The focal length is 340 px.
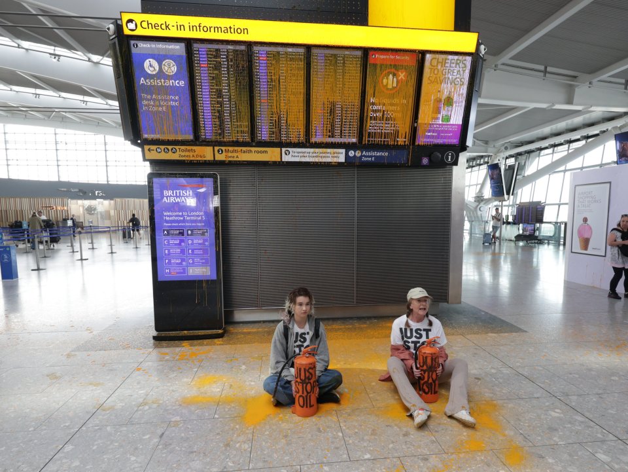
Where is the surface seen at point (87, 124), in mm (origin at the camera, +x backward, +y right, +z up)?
(-32219, -21700, 10709)

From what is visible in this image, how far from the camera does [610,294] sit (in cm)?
778

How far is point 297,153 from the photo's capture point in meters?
5.64

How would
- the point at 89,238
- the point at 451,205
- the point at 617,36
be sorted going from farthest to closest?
the point at 89,238 → the point at 617,36 → the point at 451,205

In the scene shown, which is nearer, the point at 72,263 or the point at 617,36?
the point at 617,36

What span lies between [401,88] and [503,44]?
868 cm

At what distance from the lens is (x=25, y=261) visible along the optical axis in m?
13.7

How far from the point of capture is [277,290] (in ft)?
19.8

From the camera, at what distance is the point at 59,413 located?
324cm

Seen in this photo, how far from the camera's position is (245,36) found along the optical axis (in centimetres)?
483

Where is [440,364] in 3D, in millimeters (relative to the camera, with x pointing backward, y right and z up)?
(-3412, 1283, -1300)

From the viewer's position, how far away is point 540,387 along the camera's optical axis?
3.65m

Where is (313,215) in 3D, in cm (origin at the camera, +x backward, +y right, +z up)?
(-608, -2, 37)

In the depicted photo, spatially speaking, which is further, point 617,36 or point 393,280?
point 617,36

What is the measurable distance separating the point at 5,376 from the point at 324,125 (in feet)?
17.9

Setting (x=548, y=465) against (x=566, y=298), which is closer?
(x=548, y=465)

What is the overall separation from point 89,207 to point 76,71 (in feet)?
47.8

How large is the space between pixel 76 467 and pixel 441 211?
5989mm

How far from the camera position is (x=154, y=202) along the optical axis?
517 cm

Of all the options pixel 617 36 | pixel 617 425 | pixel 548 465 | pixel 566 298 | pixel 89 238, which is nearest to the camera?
pixel 548 465

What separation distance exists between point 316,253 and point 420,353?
309 cm

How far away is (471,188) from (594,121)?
60.9ft

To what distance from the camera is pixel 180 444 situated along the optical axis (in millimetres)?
2771
